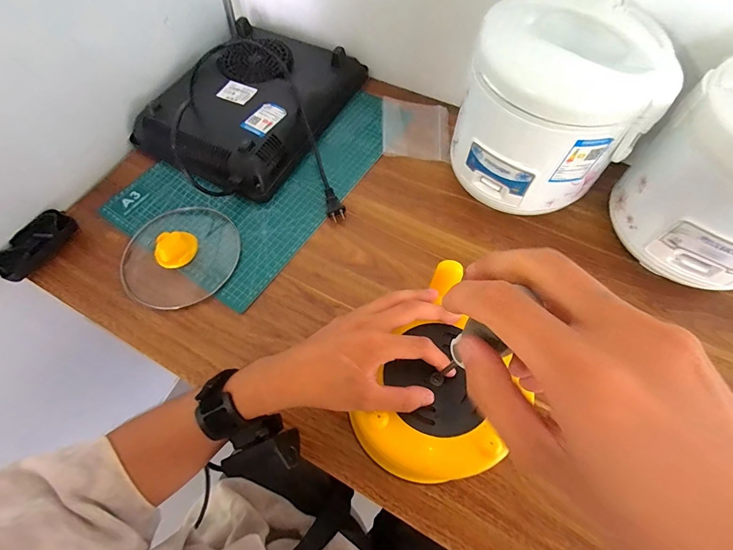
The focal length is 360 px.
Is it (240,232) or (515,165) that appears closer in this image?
(515,165)

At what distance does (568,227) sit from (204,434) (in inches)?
20.57

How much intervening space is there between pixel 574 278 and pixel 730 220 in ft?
1.28

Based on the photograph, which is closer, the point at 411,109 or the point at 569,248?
the point at 569,248

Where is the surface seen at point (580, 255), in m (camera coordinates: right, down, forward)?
(0.297, -0.027, 0.497)

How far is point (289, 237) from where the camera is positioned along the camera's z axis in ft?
1.73

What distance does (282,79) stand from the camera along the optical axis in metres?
0.61

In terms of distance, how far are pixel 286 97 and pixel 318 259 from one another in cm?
28.9

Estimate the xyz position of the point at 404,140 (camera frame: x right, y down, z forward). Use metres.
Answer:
(0.064, -0.227, 0.606)

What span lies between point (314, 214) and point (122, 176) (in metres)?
0.34

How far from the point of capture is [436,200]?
55.2 centimetres

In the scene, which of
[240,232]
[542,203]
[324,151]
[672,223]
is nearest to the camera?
[672,223]

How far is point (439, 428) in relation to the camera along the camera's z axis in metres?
0.30

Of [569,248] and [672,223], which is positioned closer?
[672,223]

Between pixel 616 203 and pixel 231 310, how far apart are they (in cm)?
54.6

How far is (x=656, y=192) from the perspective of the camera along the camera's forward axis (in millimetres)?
427

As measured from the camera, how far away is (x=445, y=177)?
571 millimetres

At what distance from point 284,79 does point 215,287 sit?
14.85 inches

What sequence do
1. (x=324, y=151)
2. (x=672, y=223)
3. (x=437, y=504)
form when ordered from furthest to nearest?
(x=324, y=151), (x=672, y=223), (x=437, y=504)

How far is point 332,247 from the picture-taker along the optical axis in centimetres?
51.6

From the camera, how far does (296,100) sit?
0.57 m

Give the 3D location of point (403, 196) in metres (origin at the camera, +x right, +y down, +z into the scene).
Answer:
(0.057, -0.121, 0.556)

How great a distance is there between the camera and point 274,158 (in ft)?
1.81
